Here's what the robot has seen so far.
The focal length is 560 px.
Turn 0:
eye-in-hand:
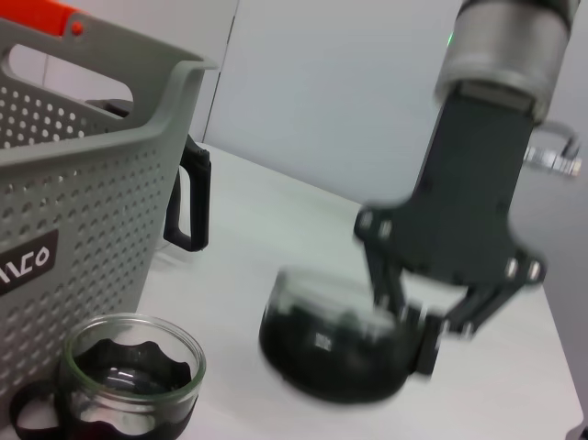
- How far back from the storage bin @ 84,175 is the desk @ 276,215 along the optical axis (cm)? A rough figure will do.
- 46 centimeters
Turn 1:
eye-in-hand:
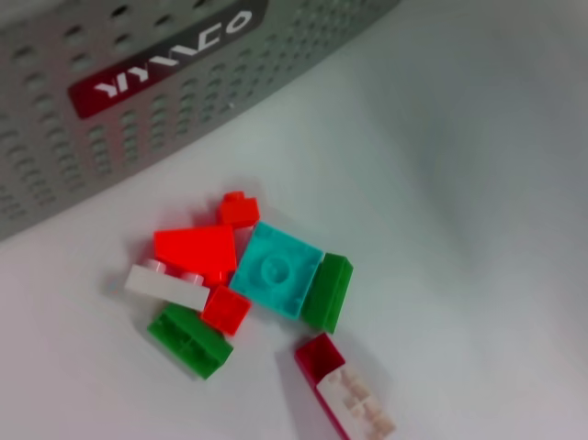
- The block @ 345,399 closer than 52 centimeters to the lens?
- yep
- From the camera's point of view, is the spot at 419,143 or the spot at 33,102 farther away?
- the spot at 419,143
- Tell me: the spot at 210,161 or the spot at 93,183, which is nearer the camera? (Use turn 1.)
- the spot at 93,183
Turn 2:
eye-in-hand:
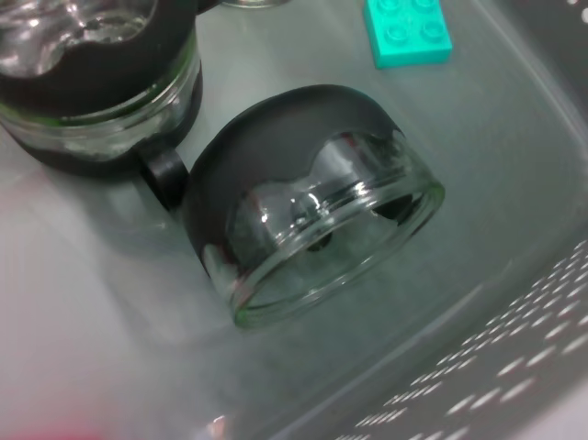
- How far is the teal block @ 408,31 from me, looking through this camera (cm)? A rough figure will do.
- 23 centimeters
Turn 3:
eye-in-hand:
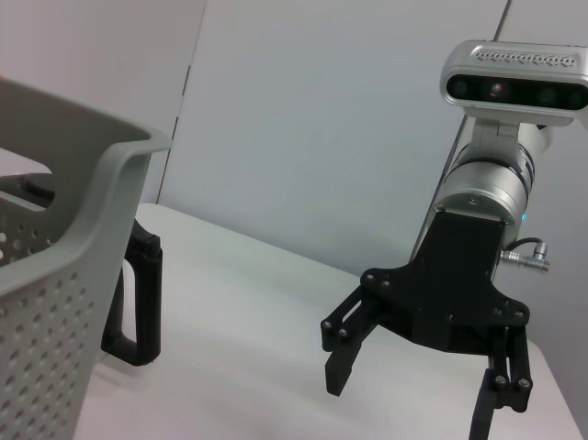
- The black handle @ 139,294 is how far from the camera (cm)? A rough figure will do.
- 37 centimeters
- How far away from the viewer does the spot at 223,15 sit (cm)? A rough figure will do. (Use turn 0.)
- 87 centimeters
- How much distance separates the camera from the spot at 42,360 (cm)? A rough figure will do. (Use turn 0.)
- 28 centimeters
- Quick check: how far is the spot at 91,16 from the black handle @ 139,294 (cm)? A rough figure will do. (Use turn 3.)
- 33 centimeters
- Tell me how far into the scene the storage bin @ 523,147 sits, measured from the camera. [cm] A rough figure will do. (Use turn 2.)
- 23 centimeters
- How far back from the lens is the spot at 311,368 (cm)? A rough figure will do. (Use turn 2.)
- 19 centimeters
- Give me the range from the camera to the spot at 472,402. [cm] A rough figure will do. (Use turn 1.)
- 25 centimeters
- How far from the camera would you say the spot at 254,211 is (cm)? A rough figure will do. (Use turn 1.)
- 23 centimeters
